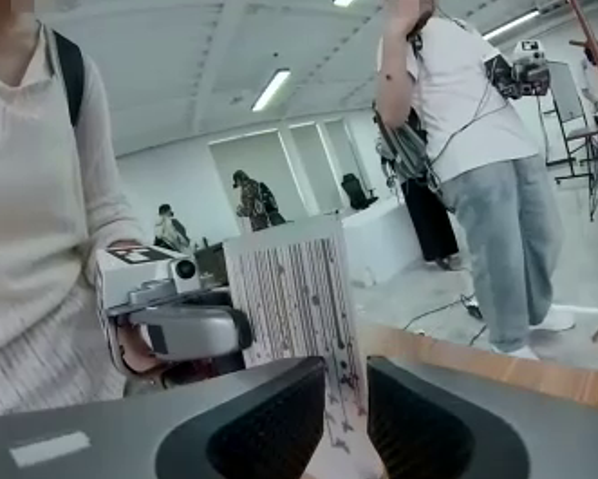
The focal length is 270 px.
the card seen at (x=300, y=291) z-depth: 5 inches
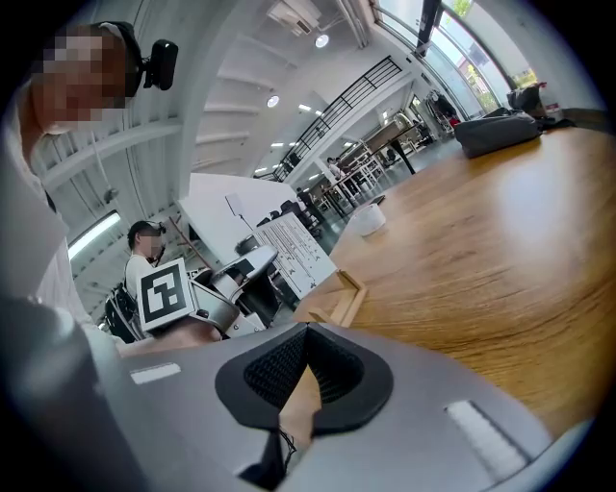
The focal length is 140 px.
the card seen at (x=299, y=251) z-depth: 10 inches
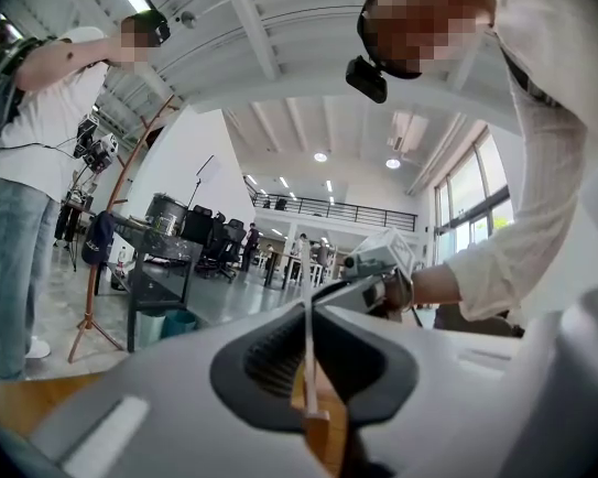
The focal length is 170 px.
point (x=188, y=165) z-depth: 94 inches
